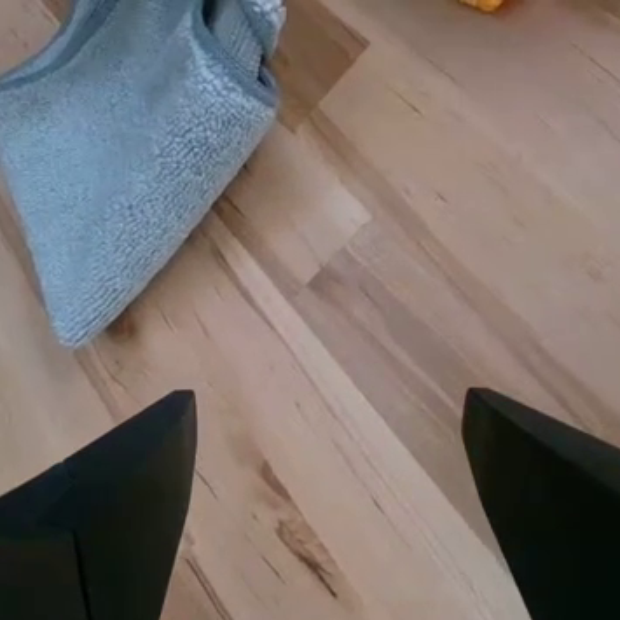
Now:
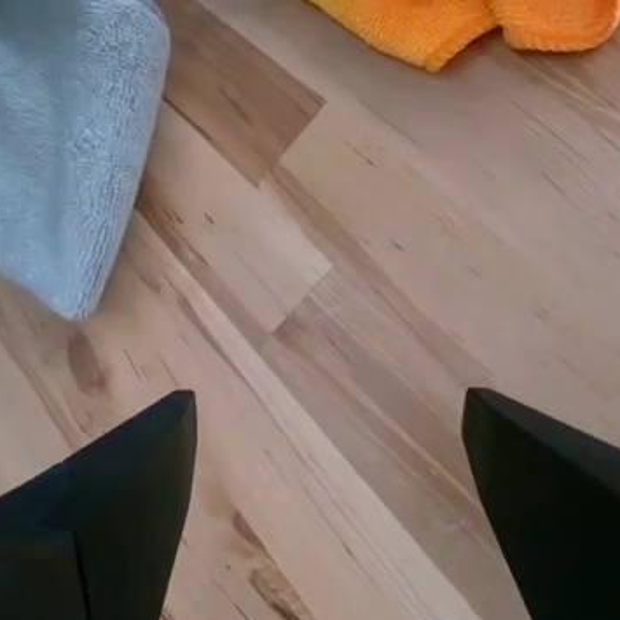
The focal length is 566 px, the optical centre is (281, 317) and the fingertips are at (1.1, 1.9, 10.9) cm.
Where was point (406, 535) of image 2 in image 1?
[436, 490]
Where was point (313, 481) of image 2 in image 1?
[343, 434]
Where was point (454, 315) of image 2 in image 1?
[498, 269]
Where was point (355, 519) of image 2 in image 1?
[385, 473]
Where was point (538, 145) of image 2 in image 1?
[599, 91]
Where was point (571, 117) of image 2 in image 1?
out of view
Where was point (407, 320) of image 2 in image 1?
[448, 274]
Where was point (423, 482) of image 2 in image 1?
[455, 439]
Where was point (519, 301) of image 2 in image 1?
[569, 257]
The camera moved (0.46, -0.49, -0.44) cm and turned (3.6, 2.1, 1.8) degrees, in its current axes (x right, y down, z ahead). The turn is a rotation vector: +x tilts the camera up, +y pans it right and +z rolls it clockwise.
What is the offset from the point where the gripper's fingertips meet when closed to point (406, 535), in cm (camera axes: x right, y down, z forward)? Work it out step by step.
Same point in image 1: (436, 490)
Lens distortion: small
With the camera's turn undone = (436, 490) rotated by (-3.6, -2.1, -1.8) degrees = (423, 523)
Parallax in x = 423 - 406 = 17 px
Pixels from centre = 423 - 281 = 142 px
Depth = (focal length * move right - pixels from centre * move ahead) / parallax = (566 * 0.46 - 142 * (-0.44)) / 17 = (260.36 - (-62.48)) / 17 = 322.84 / 17 = 19.0 cm
Right of the camera = (x - centre x) * depth / focal length = (406 - 281) * 19.0 / 566 = 4.2 cm
Down from the camera = (y - centre y) * depth / focal length = (535 - 317) * 19.0 / 566 = 7.3 cm
From the fingertips = (right, down, depth) - fingertips = (4.2, 7.3, 19.0) - (1.1, 1.9, 10.9) = (3.1, 5.4, 8.1) cm
Between the fingers? no
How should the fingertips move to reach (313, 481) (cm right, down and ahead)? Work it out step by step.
Same point in image 1: (343, 434)
Lens distortion: small
With the camera's turn undone = (343, 434) rotated by (-3.6, -2.1, -1.8) degrees = (327, 469)
Parallax in x = 327 - 313 = 14 px
Pixels from centre = 327 - 281 = 46 px
Depth = (focal length * move right - pixels from centre * move ahead) / parallax = (566 * 0.46 - 46 * (-0.44)) / 14 = (260.36 - (-20.24)) / 14 = 280.6 / 14 = 20.0 cm
Right of the camera = (x - centre x) * depth / focal length = (313 - 281) * 20.0 / 566 = 1.1 cm
Down from the camera = (y - centre y) * depth / focal length = (481 - 317) * 20.0 / 566 = 5.8 cm
From the fingertips = (right, down, depth) - fingertips = (1.1, 5.8, 20.0) - (1.1, 1.9, 10.9) = (0.0, 3.9, 9.1) cm
Between the fingers? no
